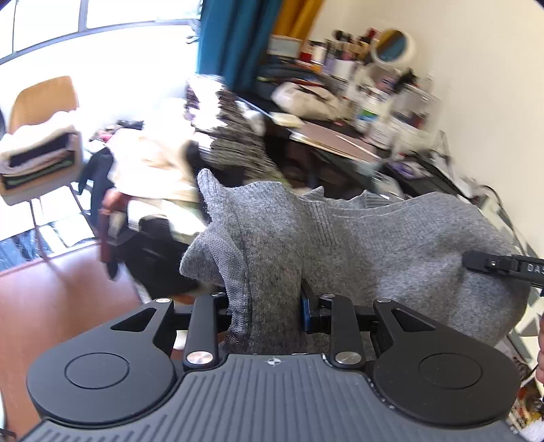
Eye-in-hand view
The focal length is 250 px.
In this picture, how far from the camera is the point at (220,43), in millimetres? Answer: 799mm
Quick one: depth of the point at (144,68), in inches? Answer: 69.4in
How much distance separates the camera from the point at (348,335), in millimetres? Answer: 72mm
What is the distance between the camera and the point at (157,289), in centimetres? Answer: 46.7cm
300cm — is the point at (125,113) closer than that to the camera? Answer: yes
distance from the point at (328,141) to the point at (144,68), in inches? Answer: 81.8in
